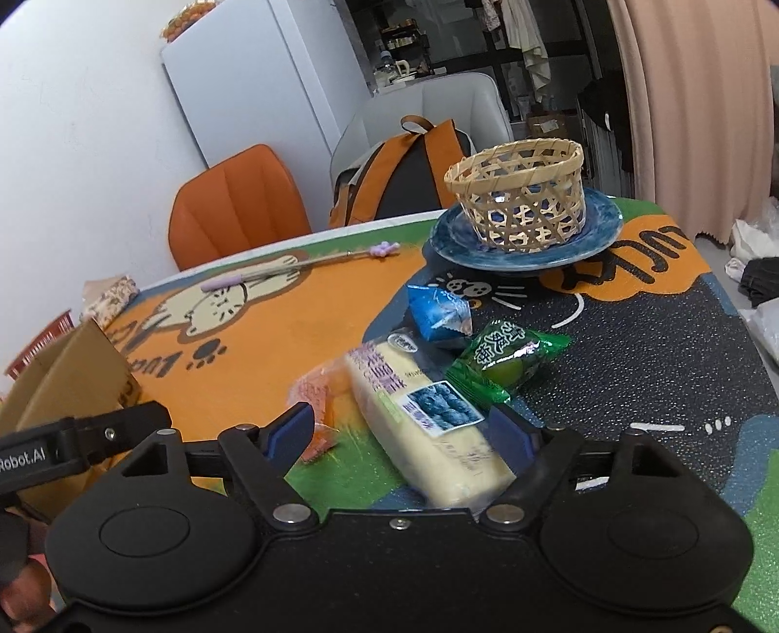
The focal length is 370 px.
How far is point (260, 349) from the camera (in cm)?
30.3
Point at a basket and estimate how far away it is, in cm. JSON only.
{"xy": [520, 194], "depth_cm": 22.0}
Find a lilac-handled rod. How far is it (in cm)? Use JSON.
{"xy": [382, 249], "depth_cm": 36.2}
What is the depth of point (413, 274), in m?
0.32
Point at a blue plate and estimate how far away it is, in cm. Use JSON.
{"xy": [455, 240], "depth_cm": 28.5}
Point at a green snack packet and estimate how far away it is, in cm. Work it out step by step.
Location: (507, 352)
Endpoints: (483, 330), (528, 378)
Apparent size = sqrt((528 - 483)^2 + (378 - 330)^2) = 66 px
Actual size ≈ 3.3 cm
Depth = focal length * actual size / apparent size = 370 * 3.3 / 66 = 18.5 cm
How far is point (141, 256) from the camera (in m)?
0.90
